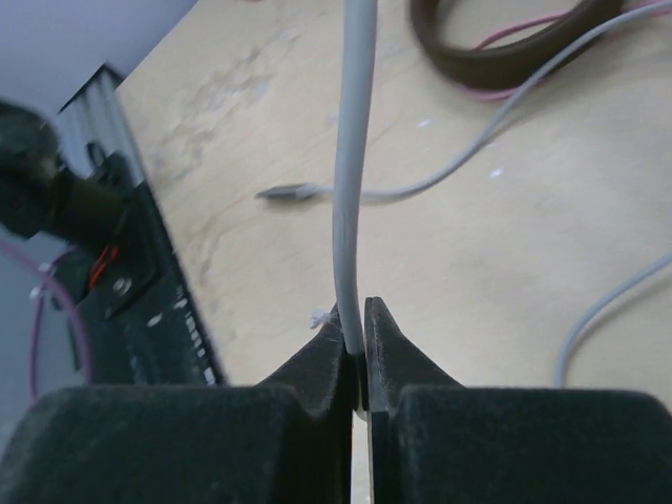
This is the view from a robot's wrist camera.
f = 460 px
Compare the depth of the spot at (x=459, y=152) and the spot at (x=307, y=114); which is closer to the camera?
The spot at (x=459, y=152).
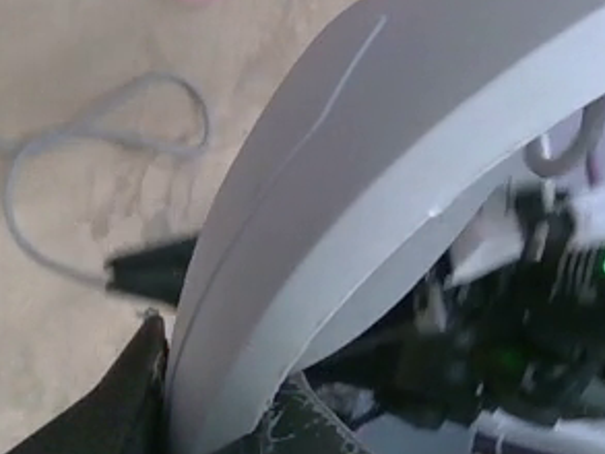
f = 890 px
Compare the depth of the spot at (x=199, y=182) and the spot at (x=521, y=230); which is closer to the camera?
The spot at (x=521, y=230).
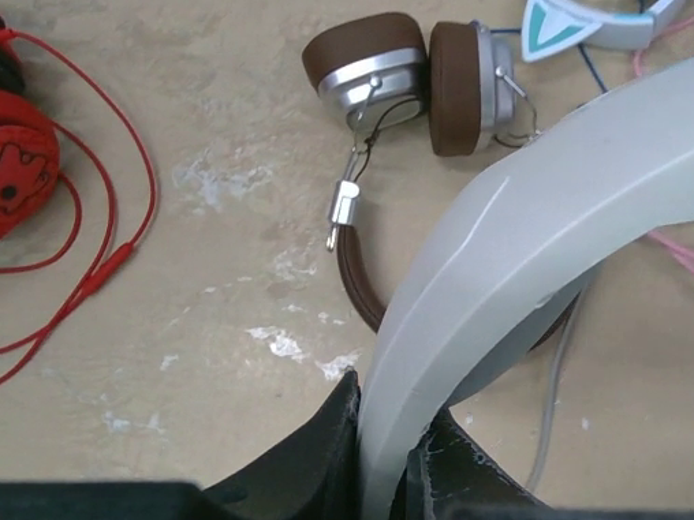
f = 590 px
Compare the depth of the spot at (x=459, y=475) and the spot at (x=196, y=401); which is closer to the camera?
The spot at (x=459, y=475).
